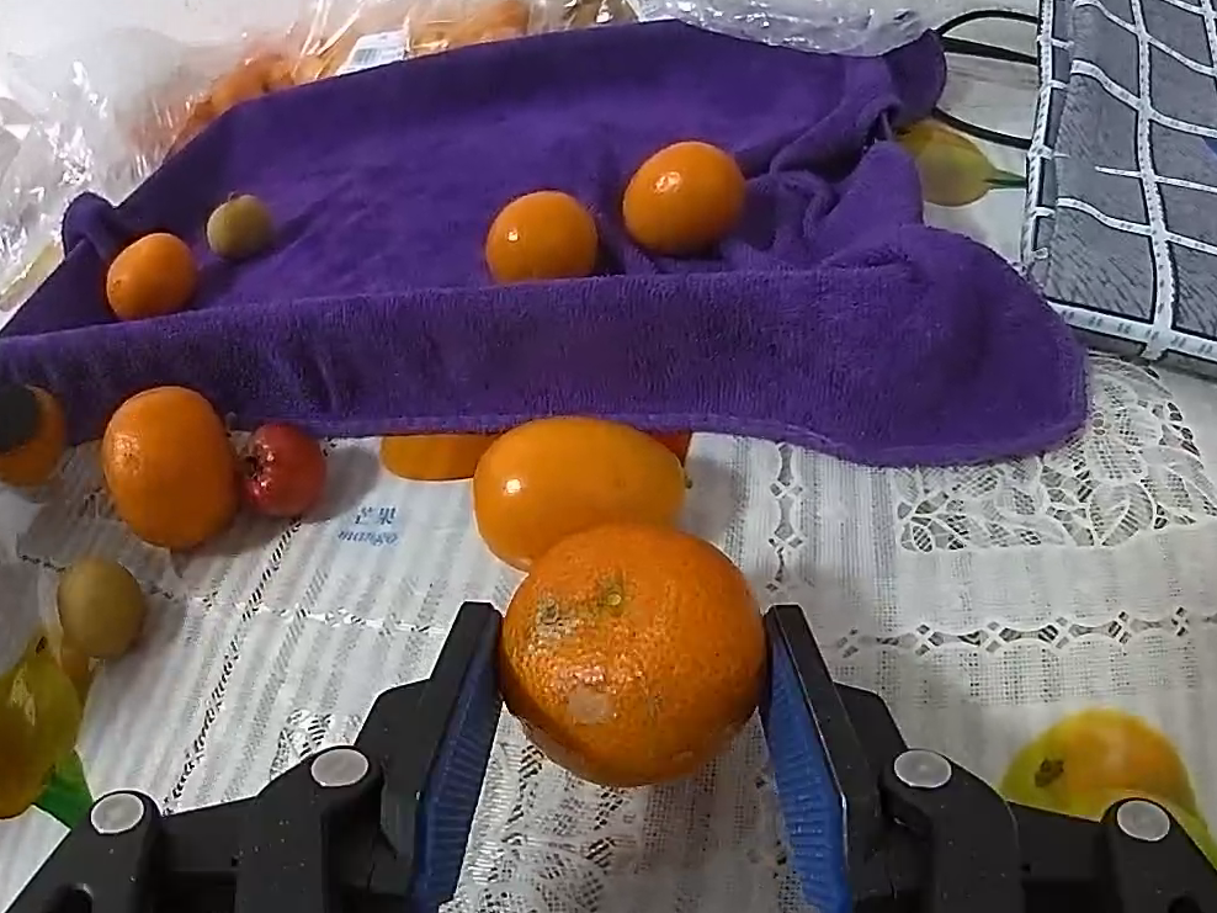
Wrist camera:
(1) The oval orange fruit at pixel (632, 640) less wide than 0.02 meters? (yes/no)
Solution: no
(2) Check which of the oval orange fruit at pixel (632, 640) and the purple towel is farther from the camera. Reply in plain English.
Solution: The purple towel lies farther out.
